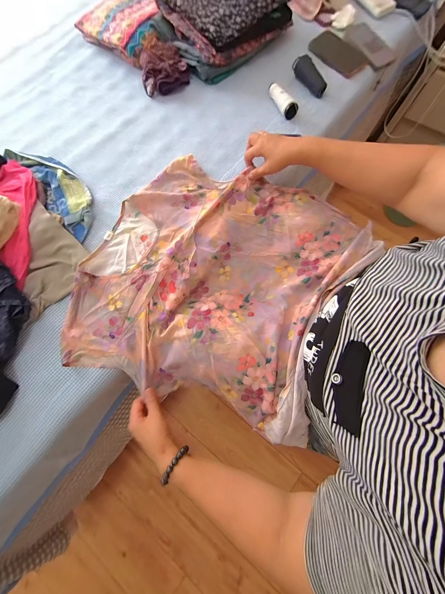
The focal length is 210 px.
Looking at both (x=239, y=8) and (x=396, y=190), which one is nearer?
(x=396, y=190)

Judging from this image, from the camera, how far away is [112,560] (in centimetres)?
73.4

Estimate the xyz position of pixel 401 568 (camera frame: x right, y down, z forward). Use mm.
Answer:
(132, 200, 156)

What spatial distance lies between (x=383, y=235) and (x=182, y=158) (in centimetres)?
99.1

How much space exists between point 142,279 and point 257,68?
0.706 m

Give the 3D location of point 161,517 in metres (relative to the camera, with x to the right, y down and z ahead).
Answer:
(-0.217, 0.787, 0.756)

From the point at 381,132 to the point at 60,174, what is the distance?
125.5 cm

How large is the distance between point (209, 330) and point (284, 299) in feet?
0.613

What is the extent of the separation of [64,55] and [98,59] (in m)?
0.103

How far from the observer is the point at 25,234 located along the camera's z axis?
16.85 inches

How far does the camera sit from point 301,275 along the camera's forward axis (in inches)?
19.40

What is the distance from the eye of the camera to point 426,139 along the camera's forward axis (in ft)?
2.896

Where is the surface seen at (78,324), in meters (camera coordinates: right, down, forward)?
(-0.286, 0.055, 0.421)

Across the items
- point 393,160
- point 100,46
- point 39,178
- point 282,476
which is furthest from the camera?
point 282,476

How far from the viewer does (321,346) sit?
30.4 centimetres

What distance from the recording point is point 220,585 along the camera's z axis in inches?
28.06

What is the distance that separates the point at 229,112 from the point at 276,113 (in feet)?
0.411

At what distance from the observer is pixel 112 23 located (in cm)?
57.3

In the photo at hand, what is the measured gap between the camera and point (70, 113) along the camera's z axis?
57.2 centimetres

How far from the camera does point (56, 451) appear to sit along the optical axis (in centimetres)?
40.7

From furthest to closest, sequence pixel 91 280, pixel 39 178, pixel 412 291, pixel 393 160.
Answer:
pixel 39 178, pixel 91 280, pixel 393 160, pixel 412 291

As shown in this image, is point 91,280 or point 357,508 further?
point 91,280

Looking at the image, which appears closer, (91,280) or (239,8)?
(91,280)
